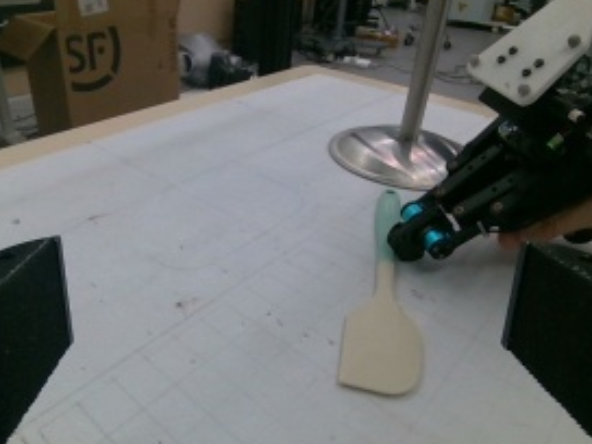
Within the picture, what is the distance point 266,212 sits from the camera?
1.234ft

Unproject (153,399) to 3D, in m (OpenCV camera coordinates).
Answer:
(-0.068, 0.085, 0.218)

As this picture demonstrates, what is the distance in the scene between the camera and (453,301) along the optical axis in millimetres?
306

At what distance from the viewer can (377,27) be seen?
379.1cm

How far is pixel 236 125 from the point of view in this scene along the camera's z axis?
0.54 m

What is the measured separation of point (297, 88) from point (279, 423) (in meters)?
0.54

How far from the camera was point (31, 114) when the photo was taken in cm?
214.3

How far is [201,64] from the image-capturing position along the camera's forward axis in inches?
97.23

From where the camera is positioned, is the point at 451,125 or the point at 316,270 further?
the point at 451,125

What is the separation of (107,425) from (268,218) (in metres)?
0.20

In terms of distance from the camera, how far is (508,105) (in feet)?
0.94

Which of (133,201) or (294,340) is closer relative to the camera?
(294,340)

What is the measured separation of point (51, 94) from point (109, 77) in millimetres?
217

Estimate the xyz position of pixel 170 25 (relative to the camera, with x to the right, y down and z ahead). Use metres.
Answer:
(-0.480, -0.754, 1.776)

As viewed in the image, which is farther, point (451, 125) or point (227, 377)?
point (451, 125)

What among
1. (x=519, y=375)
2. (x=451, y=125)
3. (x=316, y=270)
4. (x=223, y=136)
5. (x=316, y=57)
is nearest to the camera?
(x=519, y=375)

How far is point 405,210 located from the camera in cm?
34.4

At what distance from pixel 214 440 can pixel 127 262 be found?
0.14m

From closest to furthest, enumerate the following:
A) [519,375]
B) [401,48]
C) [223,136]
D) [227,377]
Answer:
1. [227,377]
2. [519,375]
3. [223,136]
4. [401,48]

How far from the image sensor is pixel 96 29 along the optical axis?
154.2 cm

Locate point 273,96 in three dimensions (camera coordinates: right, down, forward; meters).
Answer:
(-0.032, -0.167, 0.638)

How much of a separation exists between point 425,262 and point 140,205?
21.8 cm

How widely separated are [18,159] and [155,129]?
5.69 inches
